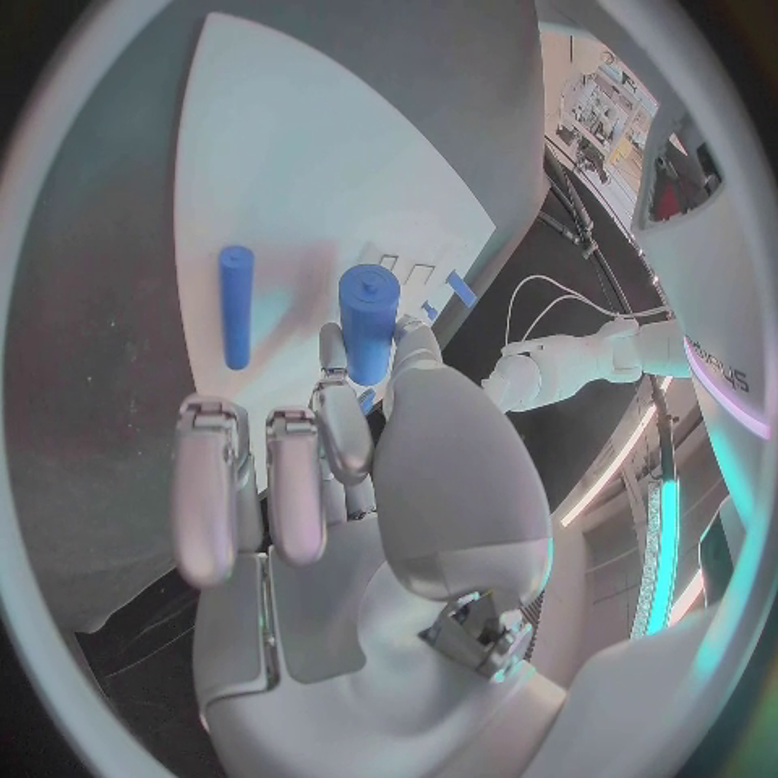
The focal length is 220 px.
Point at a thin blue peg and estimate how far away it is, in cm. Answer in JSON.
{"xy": [237, 307], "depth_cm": 7.6}
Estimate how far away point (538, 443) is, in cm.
85.4
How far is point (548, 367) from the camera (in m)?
0.351
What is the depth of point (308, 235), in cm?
9.6
